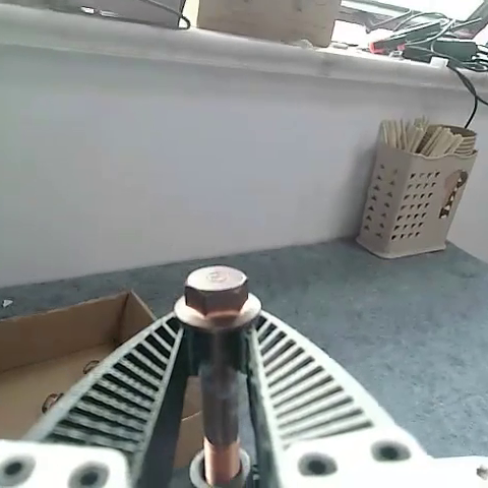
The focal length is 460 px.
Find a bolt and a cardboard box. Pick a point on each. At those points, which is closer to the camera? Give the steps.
Bolt: pixel (215, 289), depth ≈ 11.4 cm
Cardboard box: pixel (4, 365), depth ≈ 36.1 cm
Compare the depths: 11.4 < 36.1
Answer: bolt
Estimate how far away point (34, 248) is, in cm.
48.1
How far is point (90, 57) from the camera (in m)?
0.426
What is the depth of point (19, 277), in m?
0.487
